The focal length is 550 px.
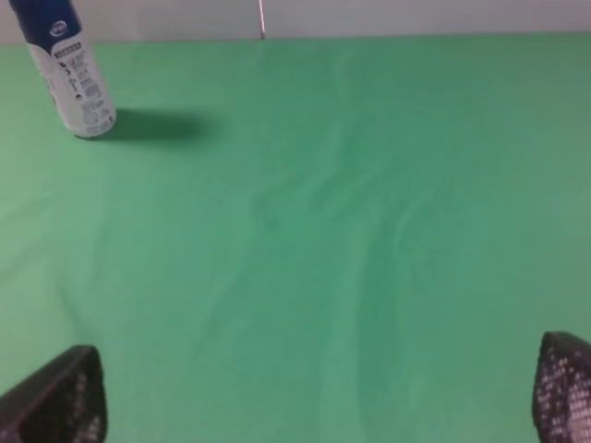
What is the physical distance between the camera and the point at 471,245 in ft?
1.451

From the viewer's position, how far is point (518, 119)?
21.32 inches

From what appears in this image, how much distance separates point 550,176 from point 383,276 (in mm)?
186

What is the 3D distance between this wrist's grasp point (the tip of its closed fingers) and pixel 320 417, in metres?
0.254

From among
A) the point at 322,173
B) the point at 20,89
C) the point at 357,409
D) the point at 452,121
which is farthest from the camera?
the point at 20,89

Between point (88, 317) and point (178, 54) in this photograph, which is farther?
point (178, 54)

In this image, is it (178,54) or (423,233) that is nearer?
(423,233)

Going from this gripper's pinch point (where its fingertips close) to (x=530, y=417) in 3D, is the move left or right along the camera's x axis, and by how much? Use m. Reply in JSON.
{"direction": "right", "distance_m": 0.143}

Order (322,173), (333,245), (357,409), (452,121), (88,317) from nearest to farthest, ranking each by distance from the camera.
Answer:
(357,409)
(88,317)
(333,245)
(322,173)
(452,121)

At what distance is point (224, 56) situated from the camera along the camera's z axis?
0.634 metres

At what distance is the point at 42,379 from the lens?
0.345 ft

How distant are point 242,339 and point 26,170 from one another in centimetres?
27.9

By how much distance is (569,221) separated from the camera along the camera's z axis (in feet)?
1.492

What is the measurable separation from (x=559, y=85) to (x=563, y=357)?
54.1 cm

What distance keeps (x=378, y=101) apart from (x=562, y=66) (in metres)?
0.206

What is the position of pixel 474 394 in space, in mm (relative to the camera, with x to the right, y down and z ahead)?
(116, 109, 363)

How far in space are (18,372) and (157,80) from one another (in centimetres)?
34.2

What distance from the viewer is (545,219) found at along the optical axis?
0.457 meters

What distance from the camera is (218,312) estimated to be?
411mm

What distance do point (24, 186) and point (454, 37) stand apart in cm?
48.2

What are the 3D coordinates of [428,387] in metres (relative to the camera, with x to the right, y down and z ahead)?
(0.088, 0.106, 0.367)

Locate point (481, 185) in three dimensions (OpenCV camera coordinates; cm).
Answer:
(16.3, -3.5, 48.5)

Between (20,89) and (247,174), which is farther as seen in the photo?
(20,89)

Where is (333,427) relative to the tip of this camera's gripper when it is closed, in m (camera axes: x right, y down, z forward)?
(0.020, 0.097, 0.233)

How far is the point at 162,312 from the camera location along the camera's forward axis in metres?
0.413

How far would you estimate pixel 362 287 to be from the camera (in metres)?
0.420

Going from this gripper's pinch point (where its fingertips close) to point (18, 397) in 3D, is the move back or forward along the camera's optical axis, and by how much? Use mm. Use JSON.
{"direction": "back", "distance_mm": 21}
